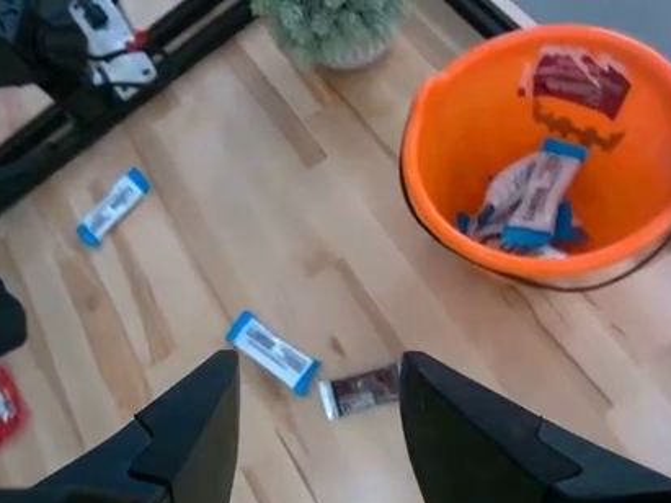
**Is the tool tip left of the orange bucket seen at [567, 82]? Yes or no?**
Yes

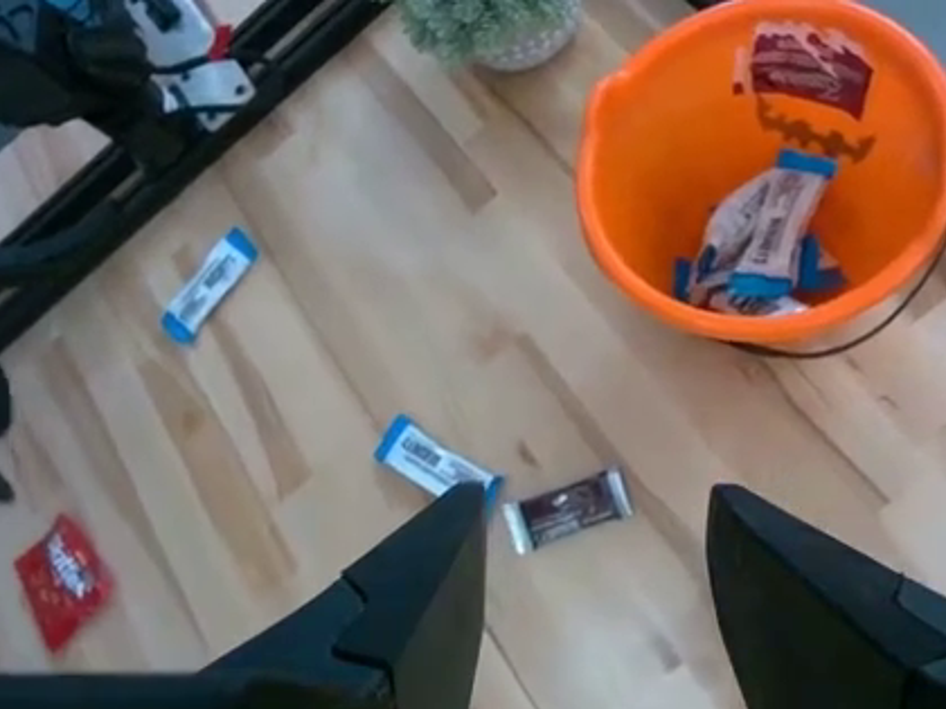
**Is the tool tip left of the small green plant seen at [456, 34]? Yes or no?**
No

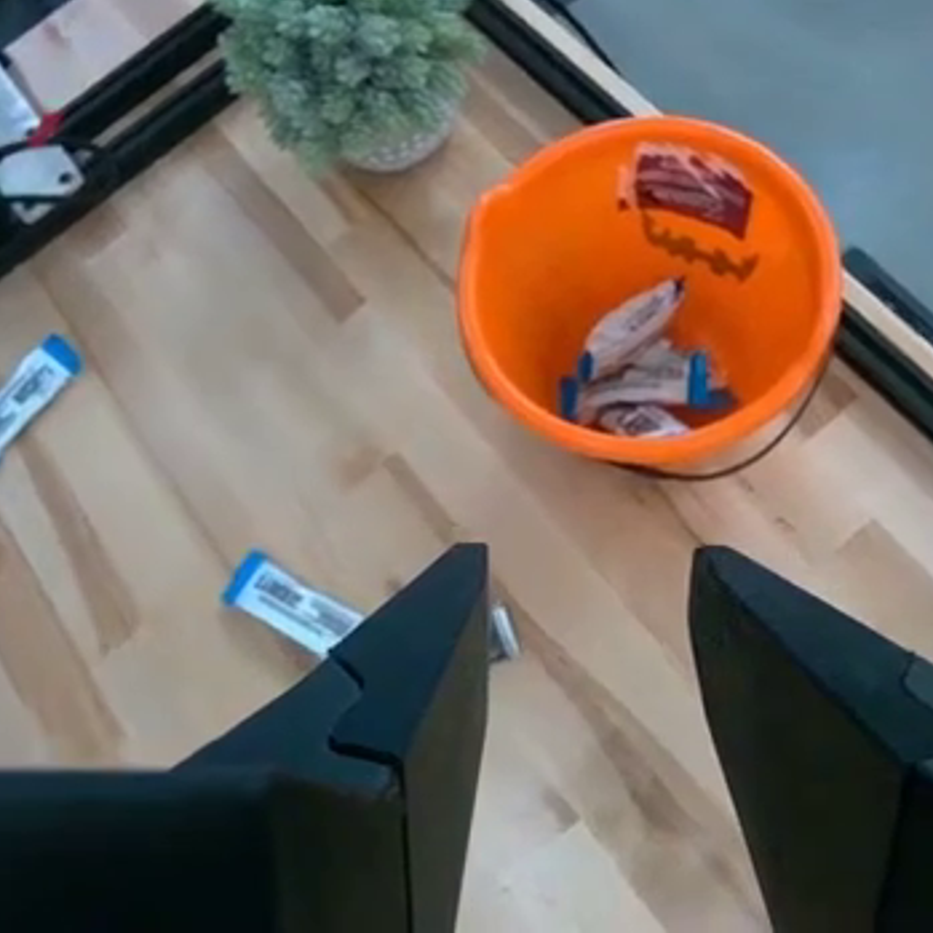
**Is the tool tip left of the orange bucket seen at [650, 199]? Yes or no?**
Yes

